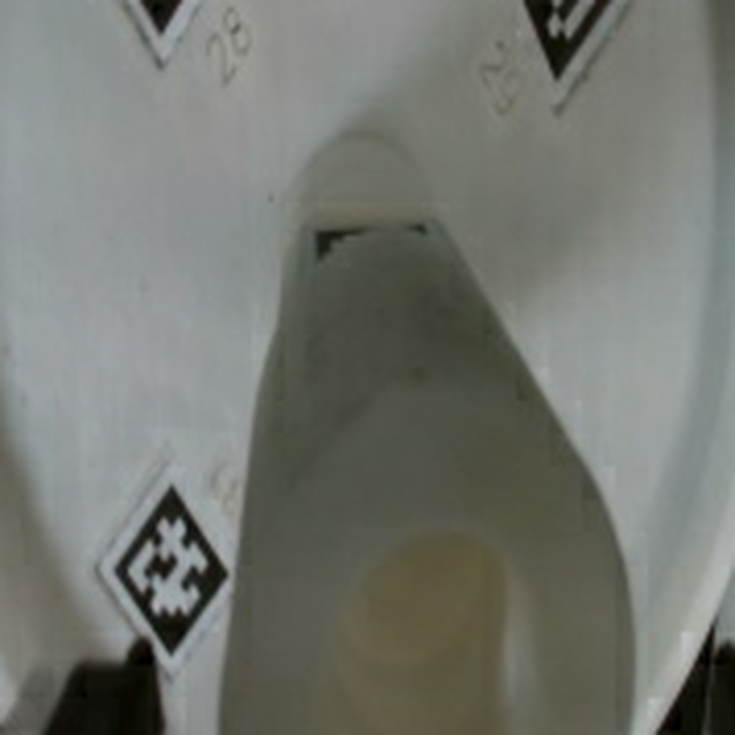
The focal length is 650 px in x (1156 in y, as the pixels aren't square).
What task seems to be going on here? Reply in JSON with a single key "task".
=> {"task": "possibly attaching a tapered part to a round white piece"}
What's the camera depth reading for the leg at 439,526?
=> Close to 6.4 centimetres.
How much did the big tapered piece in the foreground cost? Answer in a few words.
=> can't tell from the photo
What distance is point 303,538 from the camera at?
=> Looks like 6.3 centimetres.
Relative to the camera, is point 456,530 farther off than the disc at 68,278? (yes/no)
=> No
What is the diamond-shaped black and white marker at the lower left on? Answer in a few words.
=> the round white surface
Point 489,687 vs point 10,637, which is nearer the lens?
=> The closer one is point 489,687.
